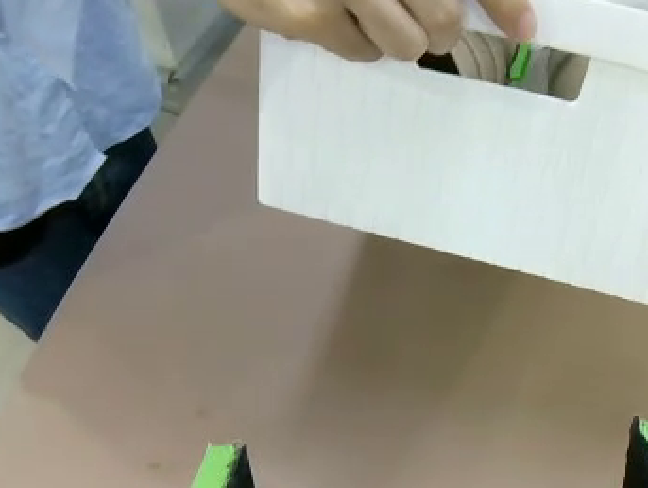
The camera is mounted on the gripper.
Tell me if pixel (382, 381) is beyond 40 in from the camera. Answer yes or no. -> No
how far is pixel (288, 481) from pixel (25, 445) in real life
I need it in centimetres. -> Around 23.6 cm
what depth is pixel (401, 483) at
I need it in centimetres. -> Around 48.7 cm
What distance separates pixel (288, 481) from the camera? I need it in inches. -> Around 19.7 in
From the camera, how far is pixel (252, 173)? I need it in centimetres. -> Around 71.3 cm
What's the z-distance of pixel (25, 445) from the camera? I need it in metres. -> Around 0.541 m
